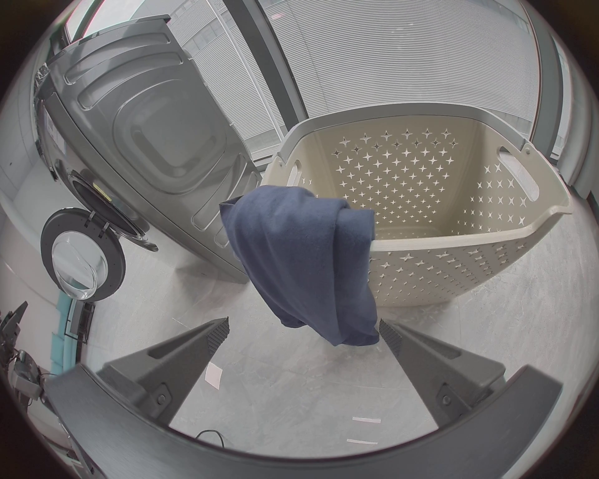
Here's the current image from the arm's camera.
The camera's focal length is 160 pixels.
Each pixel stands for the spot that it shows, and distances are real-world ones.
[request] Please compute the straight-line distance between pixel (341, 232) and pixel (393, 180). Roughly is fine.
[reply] 32 centimetres
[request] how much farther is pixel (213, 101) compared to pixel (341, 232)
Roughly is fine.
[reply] 26 centimetres
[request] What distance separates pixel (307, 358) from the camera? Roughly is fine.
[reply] 35 centimetres
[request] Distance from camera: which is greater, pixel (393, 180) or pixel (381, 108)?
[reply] Pixel (393, 180)
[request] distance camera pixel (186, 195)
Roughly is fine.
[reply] 32 centimetres
